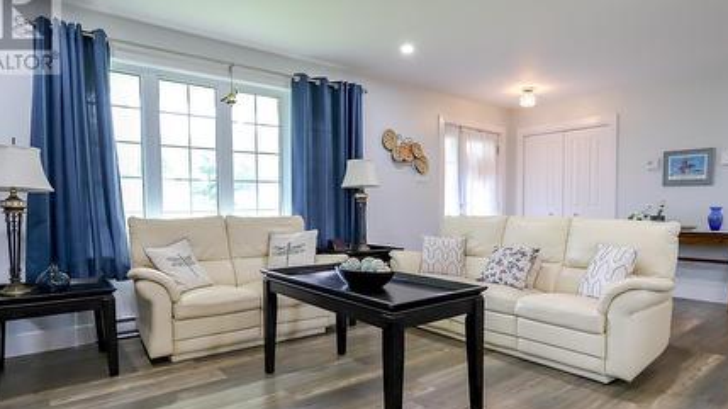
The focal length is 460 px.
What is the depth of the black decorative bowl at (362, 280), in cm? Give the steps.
Edge pixels: (337, 269), (394, 274)
Real size: about 28.5 cm
Apparent size = sqrt((394 - 337)^2 + (274 - 269)^2) = 57 px
Depth = focal length * real size / apparent size = 460 * 28.5 / 57 = 230.0 cm
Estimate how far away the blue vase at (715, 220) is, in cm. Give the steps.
Edge pixels: (715, 205), (715, 231)
Real size: about 25.7 cm
Apparent size = 231 - 205 = 26 px
Depth = focal length * real size / apparent size = 460 * 25.7 / 26 = 454.7 cm
